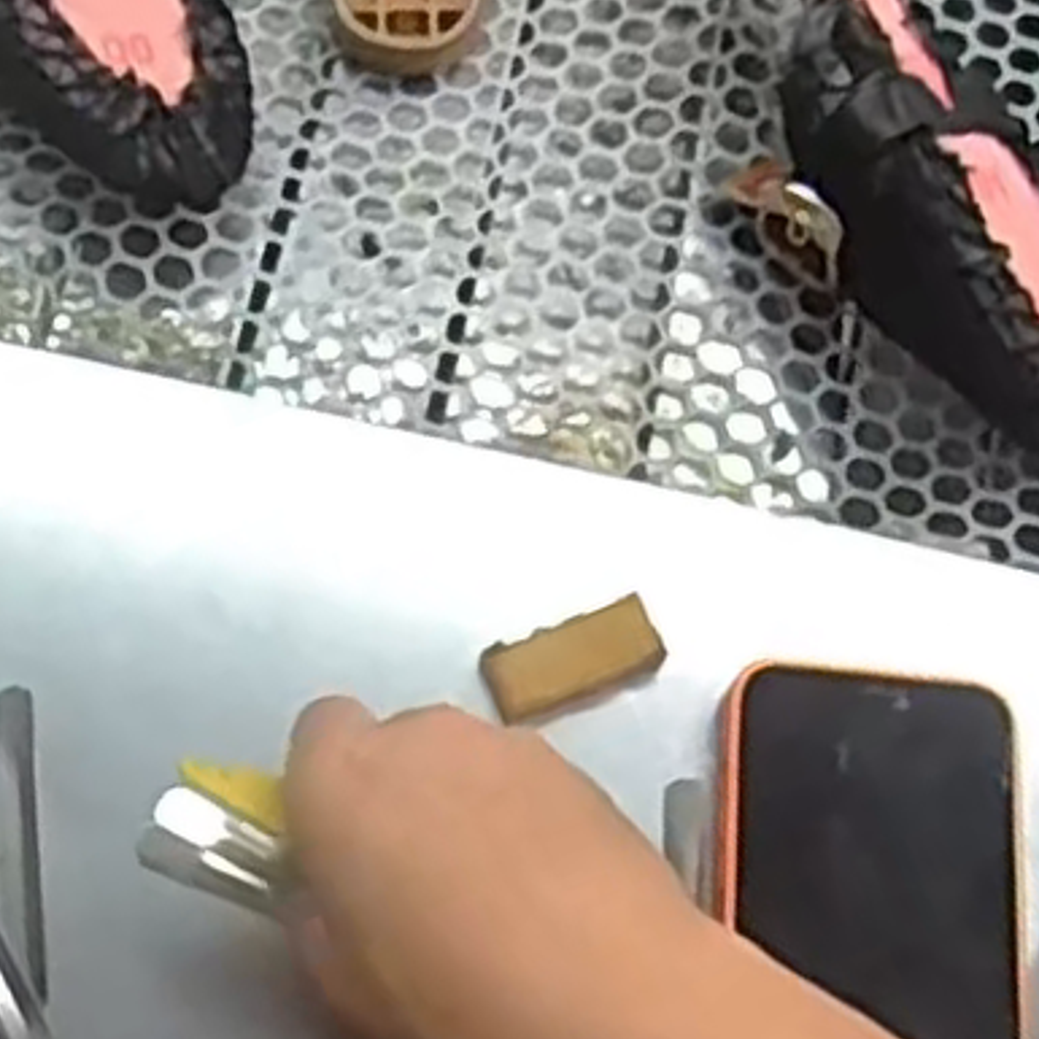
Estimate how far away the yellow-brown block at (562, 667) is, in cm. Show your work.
Endpoints: (489, 695), (659, 630)
Actual size ≈ 5.2 cm
Size in the image = √((659 - 489)² + (695 - 630)²) = 182 px
Focal length ≈ 1690 px
Distance = focal length × actual size / size in the image = 1690 × 5.2 / 182 = 48.3 cm
